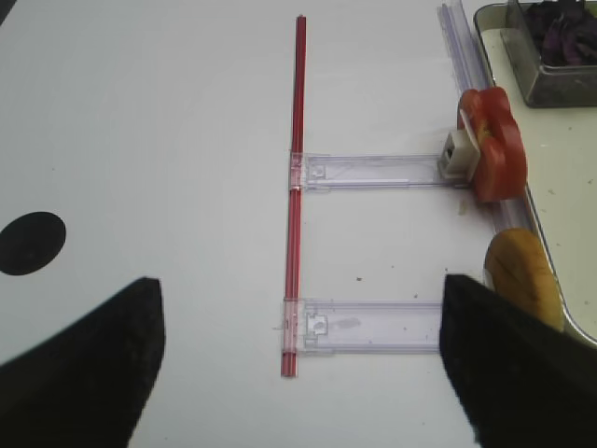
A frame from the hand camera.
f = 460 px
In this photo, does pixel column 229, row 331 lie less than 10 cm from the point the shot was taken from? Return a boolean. false
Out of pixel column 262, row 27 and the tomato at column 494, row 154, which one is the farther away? pixel column 262, row 27
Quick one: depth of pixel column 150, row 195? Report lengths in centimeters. 39.0 cm
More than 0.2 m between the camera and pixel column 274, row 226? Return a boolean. true
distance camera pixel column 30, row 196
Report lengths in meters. 0.396 m
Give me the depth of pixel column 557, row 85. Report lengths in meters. 0.398 m
